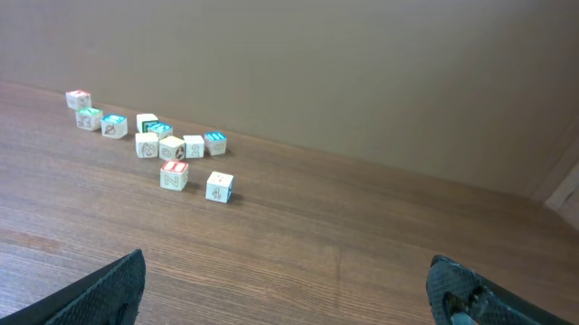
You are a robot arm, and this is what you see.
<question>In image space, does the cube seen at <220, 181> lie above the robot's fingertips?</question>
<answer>yes</answer>
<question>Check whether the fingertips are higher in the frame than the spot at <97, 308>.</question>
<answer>yes</answer>
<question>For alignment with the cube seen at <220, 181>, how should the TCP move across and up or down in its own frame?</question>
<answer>left by 92 millimetres and down by 119 millimetres</answer>
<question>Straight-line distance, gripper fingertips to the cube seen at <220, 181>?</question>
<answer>316 millimetres</answer>
